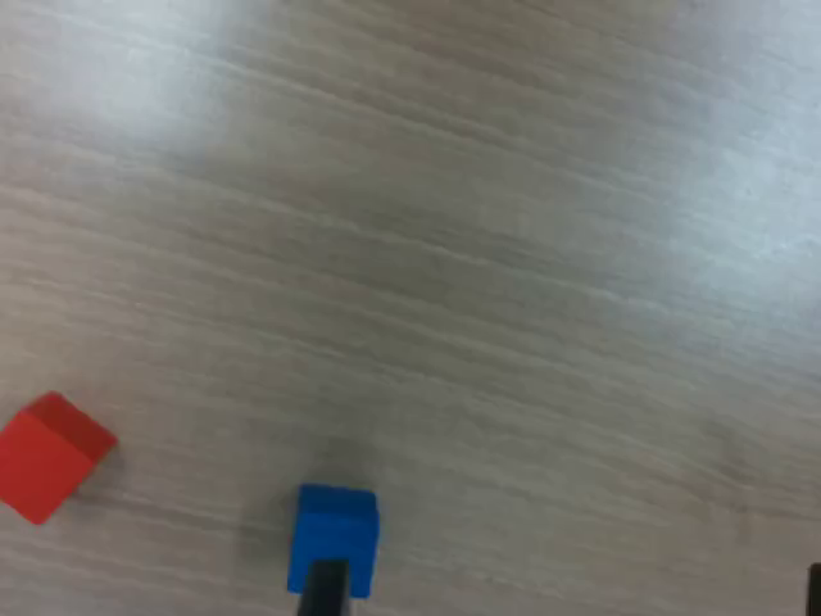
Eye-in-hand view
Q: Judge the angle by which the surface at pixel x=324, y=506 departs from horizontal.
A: 88 deg.
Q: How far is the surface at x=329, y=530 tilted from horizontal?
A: 4 deg.
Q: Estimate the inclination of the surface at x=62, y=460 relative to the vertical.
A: 88 deg.
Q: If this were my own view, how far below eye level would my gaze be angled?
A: 81 deg.
